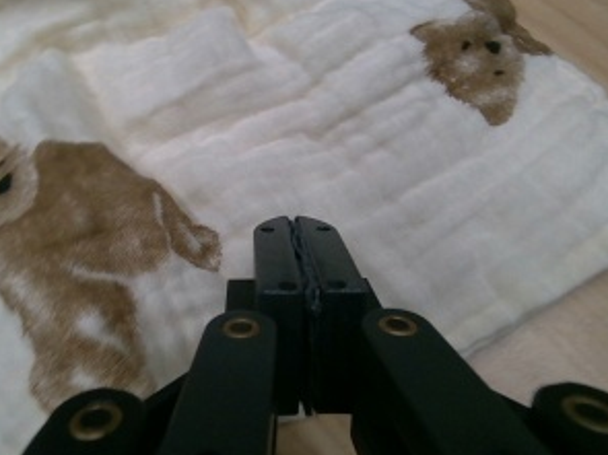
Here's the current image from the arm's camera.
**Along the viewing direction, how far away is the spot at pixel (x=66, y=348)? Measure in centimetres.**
Around 8.0 cm.

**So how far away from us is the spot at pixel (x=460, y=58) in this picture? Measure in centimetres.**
14.3 cm.

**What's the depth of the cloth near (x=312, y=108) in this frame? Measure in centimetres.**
The cloth near (x=312, y=108) sits about 13.3 cm away.

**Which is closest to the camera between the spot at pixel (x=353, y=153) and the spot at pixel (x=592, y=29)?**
The spot at pixel (x=353, y=153) is in front.

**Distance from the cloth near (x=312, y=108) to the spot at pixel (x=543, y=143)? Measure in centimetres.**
My estimate is 6.5 cm.

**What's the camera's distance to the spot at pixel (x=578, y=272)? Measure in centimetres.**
12.0 cm or so.

